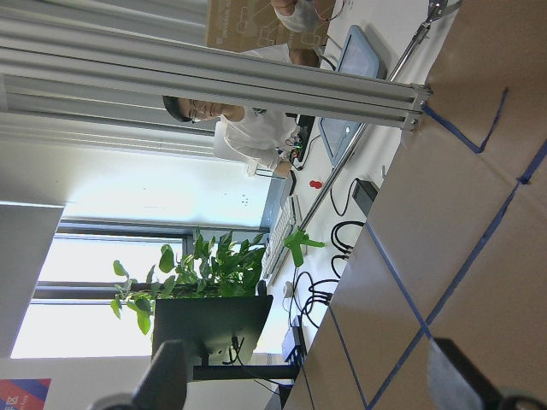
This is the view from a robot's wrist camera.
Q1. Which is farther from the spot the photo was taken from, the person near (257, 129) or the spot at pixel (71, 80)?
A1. The person near (257, 129) lies farther out.

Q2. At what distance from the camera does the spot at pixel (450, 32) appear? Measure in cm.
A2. The spot at pixel (450, 32) sits about 57.6 cm away.

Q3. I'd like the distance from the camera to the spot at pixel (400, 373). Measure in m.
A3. The depth is 0.663 m.

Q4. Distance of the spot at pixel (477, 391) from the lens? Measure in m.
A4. Somewhere near 0.111 m.

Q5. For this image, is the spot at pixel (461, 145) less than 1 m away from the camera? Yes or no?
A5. Yes

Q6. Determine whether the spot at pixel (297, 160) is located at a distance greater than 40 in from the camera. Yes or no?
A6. Yes

